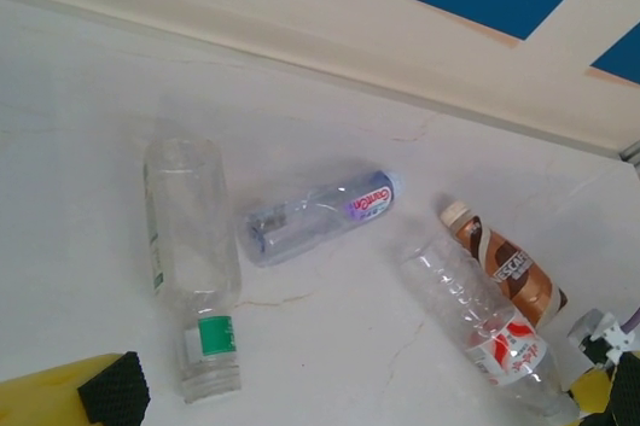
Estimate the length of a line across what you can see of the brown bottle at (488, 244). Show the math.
Physical span ≈ 16.1 cm
Opposite edges: (450, 204), (554, 314)
Span in the image = √((554 - 450)² + (314 - 204)²) = 151 px
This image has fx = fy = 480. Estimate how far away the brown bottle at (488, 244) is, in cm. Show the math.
Depth = focal length · physical span / span in the image = 480 · 16.1 / 151 = 51.2 cm
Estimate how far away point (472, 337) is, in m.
0.462
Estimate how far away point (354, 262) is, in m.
0.484
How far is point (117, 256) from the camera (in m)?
0.384
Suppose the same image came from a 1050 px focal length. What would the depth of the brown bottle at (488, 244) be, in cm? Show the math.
Depth = focal length · physical span / span in the image = 1050 · 16.1 / 151 = 112.0 cm
